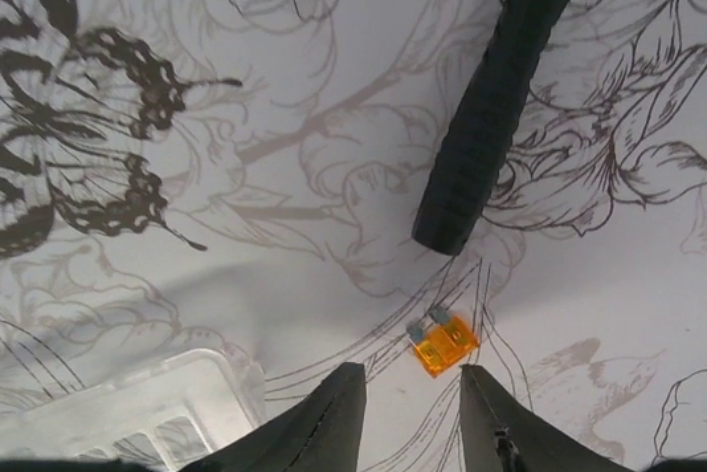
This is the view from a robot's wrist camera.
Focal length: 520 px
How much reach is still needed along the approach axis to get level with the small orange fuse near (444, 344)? 0.6 inches.
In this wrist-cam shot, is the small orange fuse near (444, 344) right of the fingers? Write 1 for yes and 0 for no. 1
